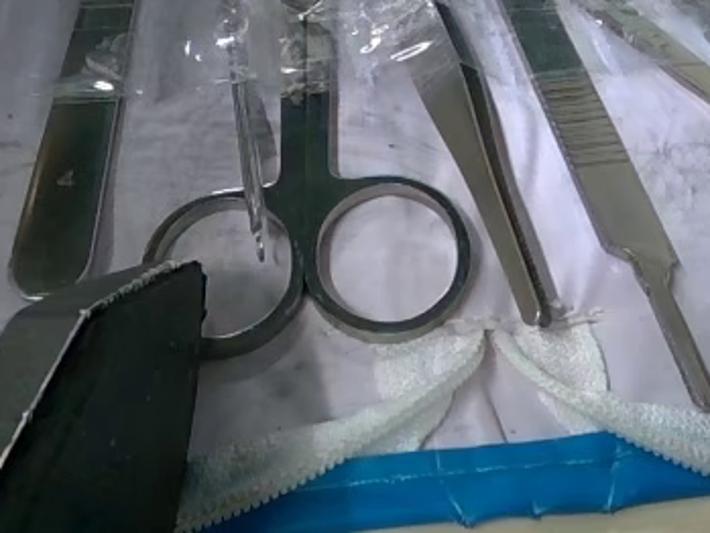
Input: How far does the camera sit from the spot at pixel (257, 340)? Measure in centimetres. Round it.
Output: about 10 cm
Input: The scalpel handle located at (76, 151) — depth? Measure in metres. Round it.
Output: about 0.12 m
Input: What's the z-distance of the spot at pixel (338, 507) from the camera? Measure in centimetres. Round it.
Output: about 9 cm
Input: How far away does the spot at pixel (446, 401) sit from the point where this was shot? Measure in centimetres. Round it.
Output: about 9 cm
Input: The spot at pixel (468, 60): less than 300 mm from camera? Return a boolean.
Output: true
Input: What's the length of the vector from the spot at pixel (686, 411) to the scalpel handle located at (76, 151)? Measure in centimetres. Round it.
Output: about 9 cm
